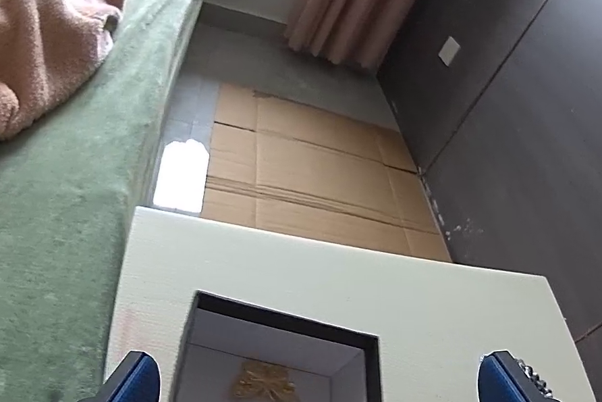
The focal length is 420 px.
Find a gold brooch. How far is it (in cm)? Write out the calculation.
Pixel: (258, 379)
Edge pixels: (237, 377), (295, 388)
Span in the image = √((295 − 237)² + (388 − 377)²) = 59 px
True span ≈ 3.5 cm
Distance = focal length × true span / span in the image = 420 × 3.5 / 59 = 24.9 cm
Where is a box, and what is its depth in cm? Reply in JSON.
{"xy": [333, 366], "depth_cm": 24.6}
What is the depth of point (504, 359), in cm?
10.1
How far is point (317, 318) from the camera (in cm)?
28.8
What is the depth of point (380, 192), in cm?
119.0
